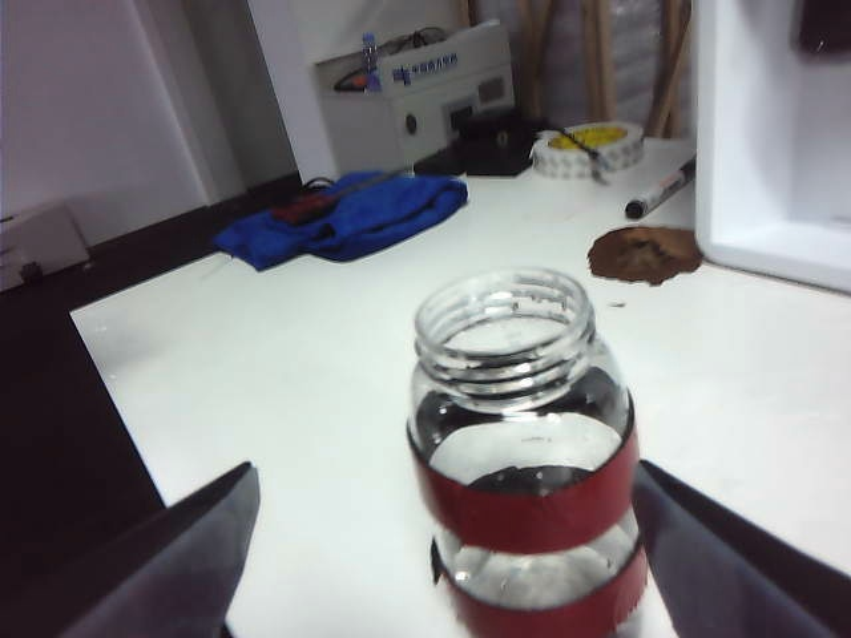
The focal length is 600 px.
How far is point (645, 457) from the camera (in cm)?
27.9
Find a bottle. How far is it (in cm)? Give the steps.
Location: (524, 444)
Edges: (416, 466), (636, 446)
Size in pixels = sqrt((636 - 416)^2 + (466 - 446)^2) = 221 px
Physical size ≈ 6.0 cm
Distance = focal length * physical size / size in pixels = 600 * 6.0 / 221 = 16.3 cm
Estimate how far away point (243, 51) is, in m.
3.93
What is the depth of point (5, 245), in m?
3.21
